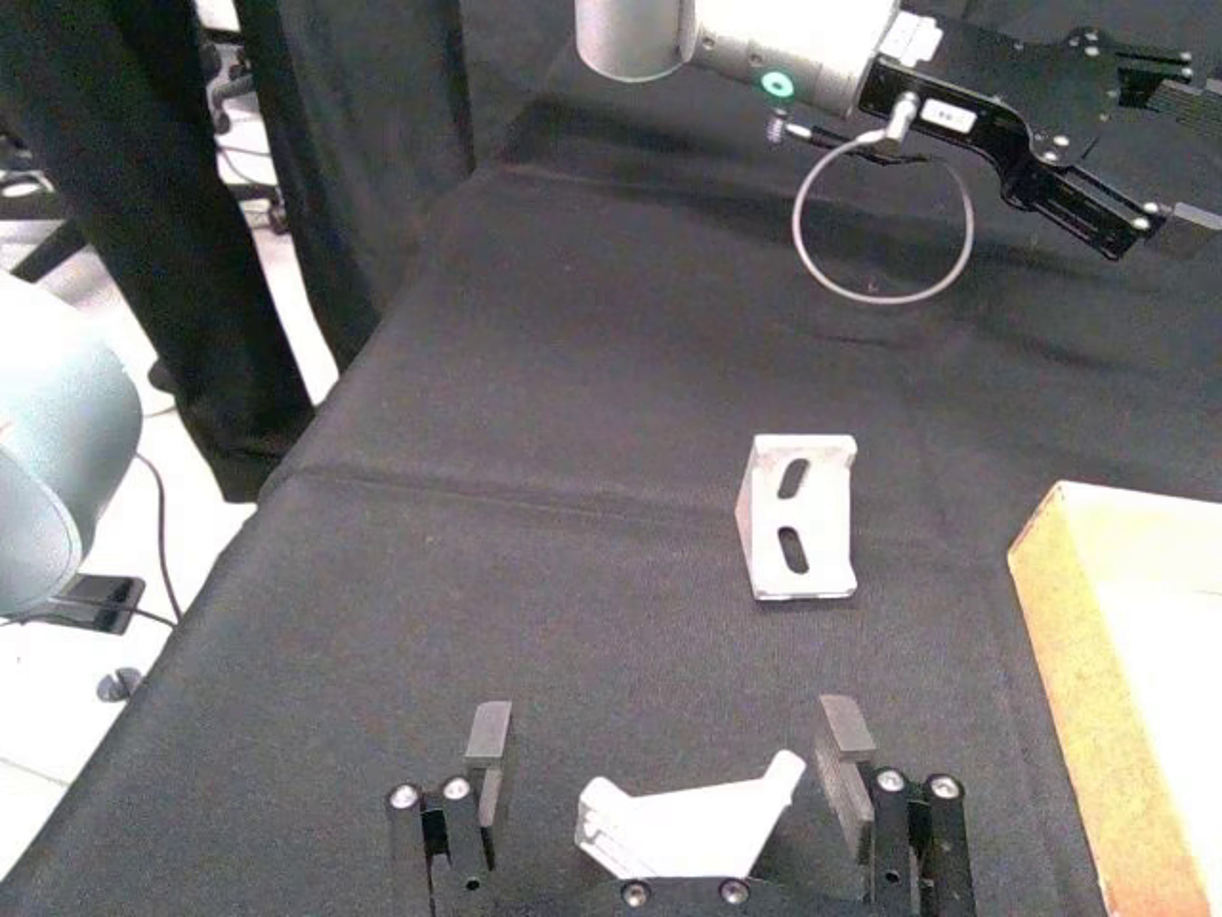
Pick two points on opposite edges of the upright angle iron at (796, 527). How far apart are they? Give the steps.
True size ≈ 5.6 cm
Edges: (796, 434), (796, 598)
Size in the image = 598 − 434 = 164 px
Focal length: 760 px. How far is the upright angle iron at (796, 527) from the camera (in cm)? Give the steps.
Distance from the camera = focal length × true size / size in the image = 760 × 5.6 / 164 = 26.0 cm
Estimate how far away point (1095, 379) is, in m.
0.363
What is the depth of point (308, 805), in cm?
20.1
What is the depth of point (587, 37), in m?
0.359
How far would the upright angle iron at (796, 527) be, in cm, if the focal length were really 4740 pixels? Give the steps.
Distance from the camera = focal length × true size / size in the image = 4740 × 5.6 / 164 = 161.9 cm
